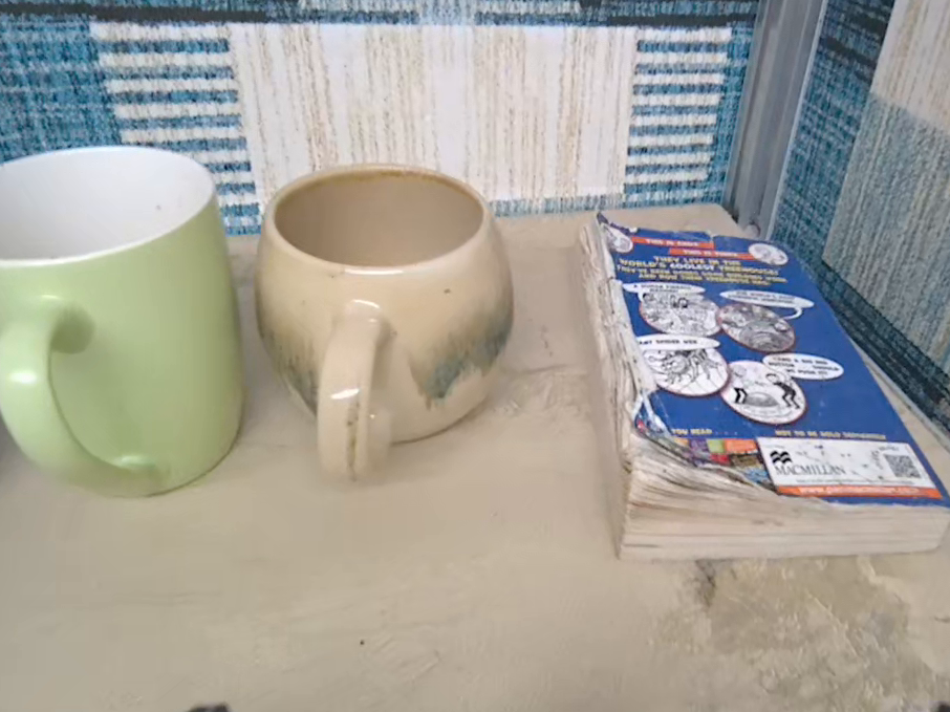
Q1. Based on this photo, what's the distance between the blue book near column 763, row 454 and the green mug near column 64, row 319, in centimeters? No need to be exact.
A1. approx 24 centimeters

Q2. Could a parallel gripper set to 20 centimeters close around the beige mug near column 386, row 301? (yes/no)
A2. Yes.

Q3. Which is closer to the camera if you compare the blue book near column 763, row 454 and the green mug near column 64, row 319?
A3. The green mug is nearer the lens.

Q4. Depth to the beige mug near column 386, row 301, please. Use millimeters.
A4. Maybe 247 millimeters.

